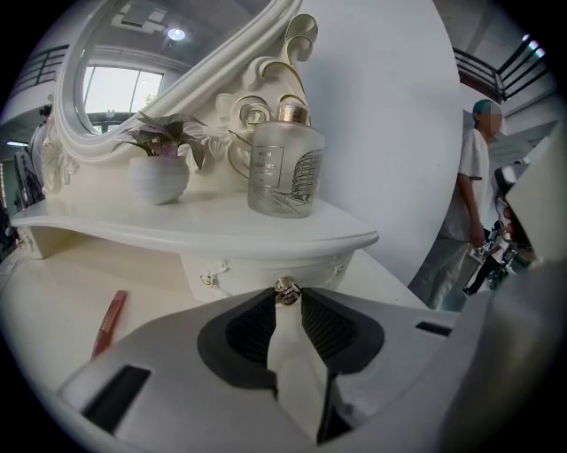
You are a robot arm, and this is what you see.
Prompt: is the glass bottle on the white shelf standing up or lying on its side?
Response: standing upright

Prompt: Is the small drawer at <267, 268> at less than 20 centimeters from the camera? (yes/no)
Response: yes

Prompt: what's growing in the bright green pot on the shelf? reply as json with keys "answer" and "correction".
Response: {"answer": "a leafy plant", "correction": "the pot is white, not bright green"}

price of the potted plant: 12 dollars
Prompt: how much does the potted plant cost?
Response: 12 dollars

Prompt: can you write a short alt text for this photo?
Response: a gripper reaches toward a small metallic knob on an ornate white dressing table with a mirror.

